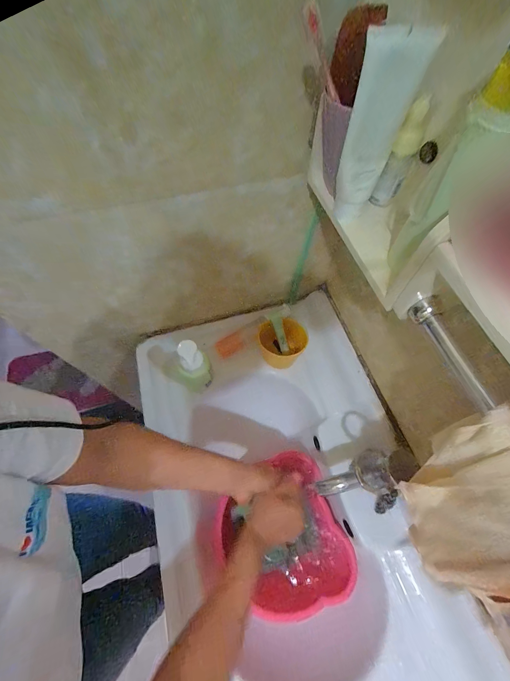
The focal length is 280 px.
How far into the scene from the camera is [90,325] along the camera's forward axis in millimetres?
584

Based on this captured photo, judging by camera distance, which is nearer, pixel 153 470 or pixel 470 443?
pixel 470 443

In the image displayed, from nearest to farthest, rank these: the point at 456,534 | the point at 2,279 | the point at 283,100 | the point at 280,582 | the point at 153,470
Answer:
the point at 456,534 < the point at 283,100 < the point at 153,470 < the point at 2,279 < the point at 280,582

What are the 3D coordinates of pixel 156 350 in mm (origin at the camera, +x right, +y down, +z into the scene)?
(-231, 23, 668)

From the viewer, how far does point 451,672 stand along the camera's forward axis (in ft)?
1.416

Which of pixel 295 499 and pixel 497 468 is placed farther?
pixel 295 499

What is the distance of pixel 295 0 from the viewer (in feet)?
0.743

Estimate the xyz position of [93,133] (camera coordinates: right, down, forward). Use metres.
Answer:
(-0.182, -0.233, 0.320)

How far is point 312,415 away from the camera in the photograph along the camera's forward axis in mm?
620

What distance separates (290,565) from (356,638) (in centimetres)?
13.4

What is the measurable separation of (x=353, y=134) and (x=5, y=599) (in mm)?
492

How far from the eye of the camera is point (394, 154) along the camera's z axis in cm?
30.4

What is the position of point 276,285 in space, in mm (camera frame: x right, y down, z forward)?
(48, -123, 631)

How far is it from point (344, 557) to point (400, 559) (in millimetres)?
95

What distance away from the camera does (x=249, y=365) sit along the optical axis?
0.649m

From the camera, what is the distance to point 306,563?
52.8cm

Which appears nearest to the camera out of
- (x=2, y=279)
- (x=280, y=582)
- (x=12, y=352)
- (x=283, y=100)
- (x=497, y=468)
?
(x=497, y=468)

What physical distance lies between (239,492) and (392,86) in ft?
1.745

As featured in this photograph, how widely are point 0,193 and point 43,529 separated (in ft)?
1.282

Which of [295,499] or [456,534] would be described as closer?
[456,534]

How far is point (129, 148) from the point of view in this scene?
0.341 meters

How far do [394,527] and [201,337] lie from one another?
1.745 ft

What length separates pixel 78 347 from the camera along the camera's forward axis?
25.35 inches
